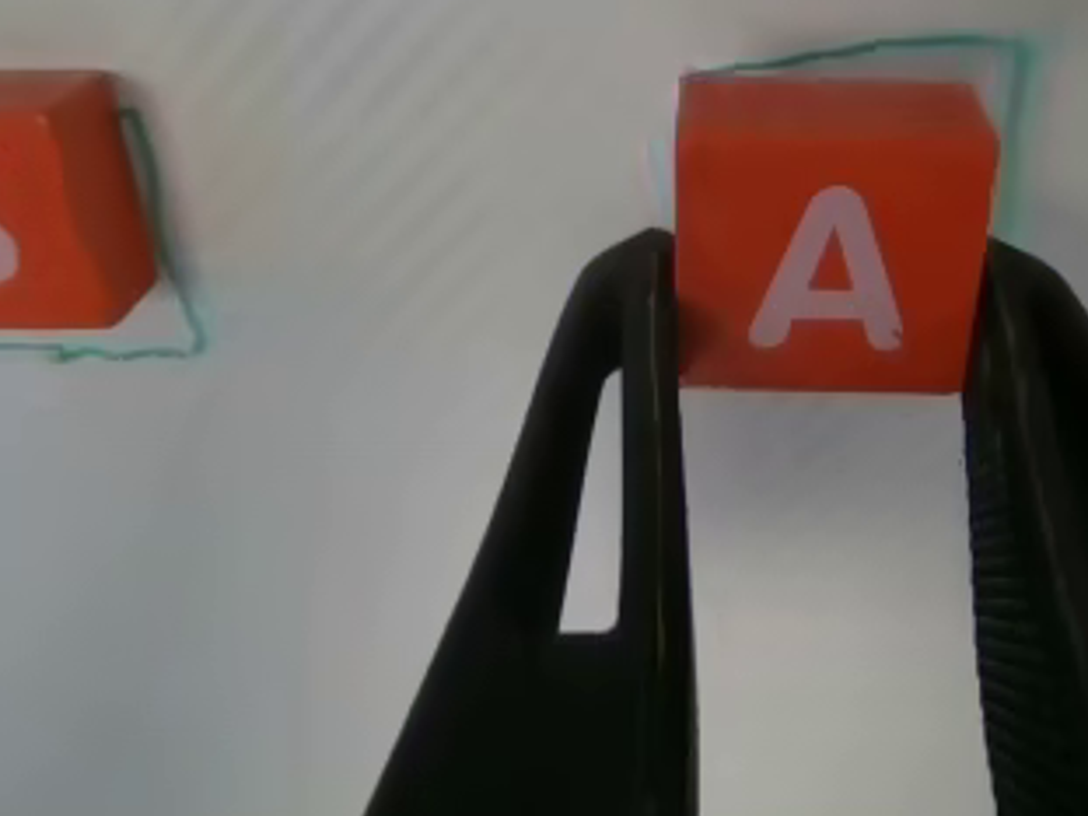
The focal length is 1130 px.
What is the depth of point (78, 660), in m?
0.188
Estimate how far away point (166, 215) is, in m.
0.149
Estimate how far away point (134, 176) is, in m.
0.146
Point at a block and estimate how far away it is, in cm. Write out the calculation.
Position in the image: (830, 169)
Opposite edges: (829, 387), (838, 82)
Span in the image = sqrt((838 - 829)**2 + (387 - 82)**2) = 305 px
Physical span ~ 3.3 cm
Distance = focal length * physical span / span in the image = 1130 * 3.3 / 305 = 12.2 cm
